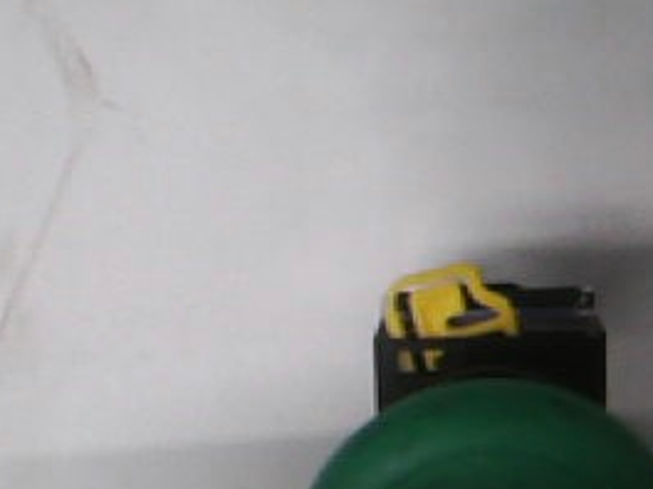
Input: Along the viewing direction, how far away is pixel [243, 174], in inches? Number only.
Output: 8.0
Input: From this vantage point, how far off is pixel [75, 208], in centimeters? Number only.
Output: 20.6
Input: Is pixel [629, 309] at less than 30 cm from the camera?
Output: Yes
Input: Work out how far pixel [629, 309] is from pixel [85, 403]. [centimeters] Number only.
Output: 9.1
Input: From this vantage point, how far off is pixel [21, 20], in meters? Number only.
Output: 0.206
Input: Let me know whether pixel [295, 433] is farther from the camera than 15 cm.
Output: Yes
